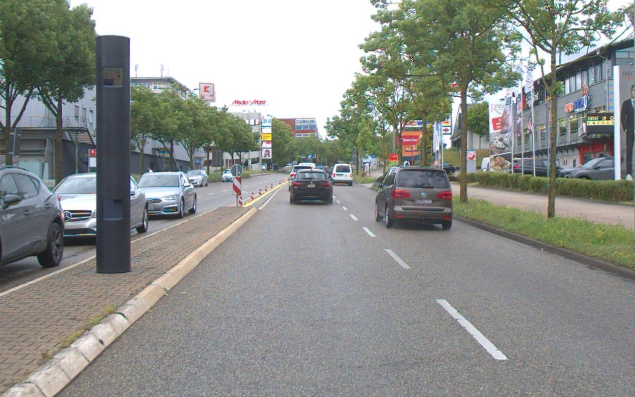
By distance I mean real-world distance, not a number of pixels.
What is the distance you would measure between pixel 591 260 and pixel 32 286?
29.7 feet

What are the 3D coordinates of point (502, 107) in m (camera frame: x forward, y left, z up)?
(55.33, -12.81, 5.98)

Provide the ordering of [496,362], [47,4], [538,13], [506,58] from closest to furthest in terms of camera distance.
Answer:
1. [496,362]
2. [538,13]
3. [506,58]
4. [47,4]

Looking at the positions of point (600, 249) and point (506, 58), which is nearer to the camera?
point (600, 249)

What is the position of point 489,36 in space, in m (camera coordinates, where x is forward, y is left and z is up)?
(27.88, -6.03, 5.40)

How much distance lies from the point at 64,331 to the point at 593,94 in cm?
7649

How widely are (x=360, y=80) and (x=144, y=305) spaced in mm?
40875

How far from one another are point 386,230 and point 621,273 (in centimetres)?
869

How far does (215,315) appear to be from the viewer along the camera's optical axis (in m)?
8.56

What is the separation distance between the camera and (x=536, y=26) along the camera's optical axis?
19.1m

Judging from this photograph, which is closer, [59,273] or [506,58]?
[59,273]

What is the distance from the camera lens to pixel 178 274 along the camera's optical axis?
35.8 feet

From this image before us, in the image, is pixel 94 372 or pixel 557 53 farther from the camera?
pixel 557 53

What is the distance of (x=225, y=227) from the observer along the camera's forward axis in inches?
764

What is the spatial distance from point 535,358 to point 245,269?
20.7 feet

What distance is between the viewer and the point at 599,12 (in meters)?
19.4

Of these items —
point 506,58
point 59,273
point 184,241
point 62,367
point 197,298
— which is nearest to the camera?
point 62,367

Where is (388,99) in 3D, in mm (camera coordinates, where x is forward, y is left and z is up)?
(58097, -5155, 6789)

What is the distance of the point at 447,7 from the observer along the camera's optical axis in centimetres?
2810

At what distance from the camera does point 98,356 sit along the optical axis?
6466 mm

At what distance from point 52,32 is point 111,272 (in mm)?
32015

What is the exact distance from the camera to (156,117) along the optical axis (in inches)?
2788

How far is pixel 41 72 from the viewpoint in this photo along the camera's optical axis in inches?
1584
